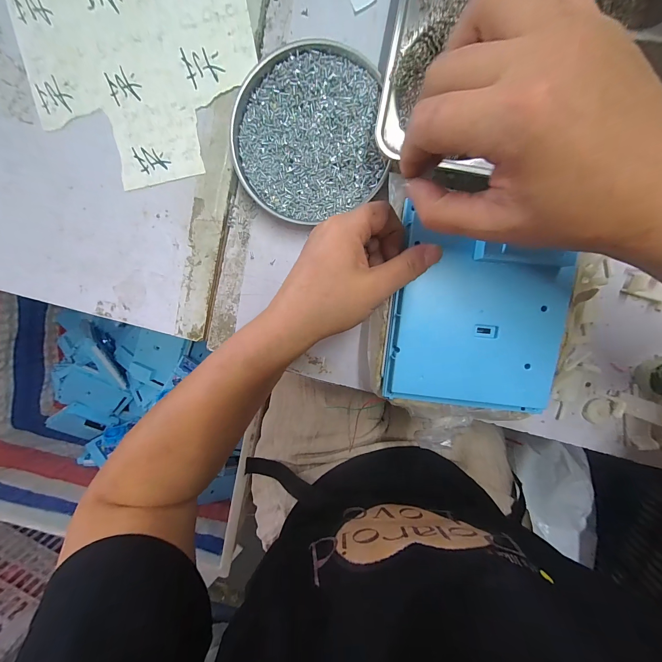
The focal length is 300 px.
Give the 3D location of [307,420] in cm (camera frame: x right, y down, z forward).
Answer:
(-3.0, 11.3, 38.3)

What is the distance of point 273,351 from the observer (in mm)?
203

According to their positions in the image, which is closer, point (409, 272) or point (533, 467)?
point (409, 272)

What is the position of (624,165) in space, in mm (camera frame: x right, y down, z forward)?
(108, -61, 111)

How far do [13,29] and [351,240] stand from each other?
14.69 inches

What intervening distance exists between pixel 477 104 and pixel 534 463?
0.72m

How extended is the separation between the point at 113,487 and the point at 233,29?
1.256 feet

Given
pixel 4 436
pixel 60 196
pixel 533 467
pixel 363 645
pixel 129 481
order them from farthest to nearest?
pixel 4 436 → pixel 533 467 → pixel 60 196 → pixel 129 481 → pixel 363 645

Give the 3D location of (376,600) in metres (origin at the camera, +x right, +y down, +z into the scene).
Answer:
(0.024, 0.145, 0.162)

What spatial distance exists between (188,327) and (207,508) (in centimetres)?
71.8

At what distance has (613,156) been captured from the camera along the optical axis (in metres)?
0.11

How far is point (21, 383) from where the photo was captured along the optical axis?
0.92 m

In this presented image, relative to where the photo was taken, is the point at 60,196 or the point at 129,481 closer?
the point at 129,481

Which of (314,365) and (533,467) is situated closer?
(314,365)

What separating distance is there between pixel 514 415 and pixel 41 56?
53.2 cm

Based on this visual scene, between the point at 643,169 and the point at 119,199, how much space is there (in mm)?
366

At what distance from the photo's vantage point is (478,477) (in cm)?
37.0

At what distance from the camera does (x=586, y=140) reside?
10.8 cm

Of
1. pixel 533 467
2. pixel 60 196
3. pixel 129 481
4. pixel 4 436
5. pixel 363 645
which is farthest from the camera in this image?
pixel 4 436

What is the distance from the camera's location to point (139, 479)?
0.756 feet

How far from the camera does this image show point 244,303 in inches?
11.85

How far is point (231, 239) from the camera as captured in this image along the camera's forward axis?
0.959 feet

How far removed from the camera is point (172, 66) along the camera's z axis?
0.26 meters
